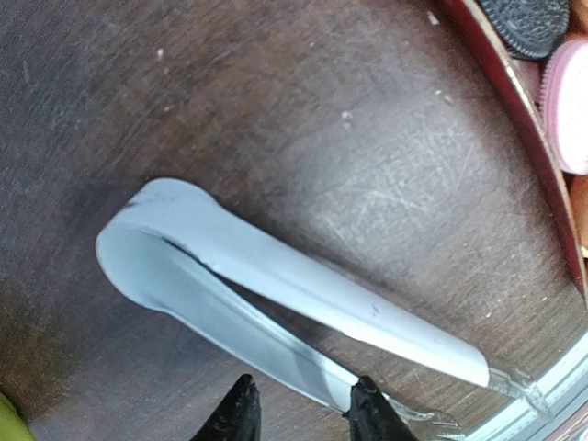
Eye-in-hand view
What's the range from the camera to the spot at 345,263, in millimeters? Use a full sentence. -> The camera is separated from the spot at 345,263 by 95 mm.
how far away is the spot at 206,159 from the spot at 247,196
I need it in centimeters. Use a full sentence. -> A straight line from the spot at 247,196 to the spot at 206,159 would be 1.5 cm long.
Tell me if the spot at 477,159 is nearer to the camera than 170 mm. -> yes
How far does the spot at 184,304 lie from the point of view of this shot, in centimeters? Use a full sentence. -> Measured from the camera, the spot at 184,304 is 7.7 cm away.
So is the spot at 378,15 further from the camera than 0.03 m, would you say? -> yes
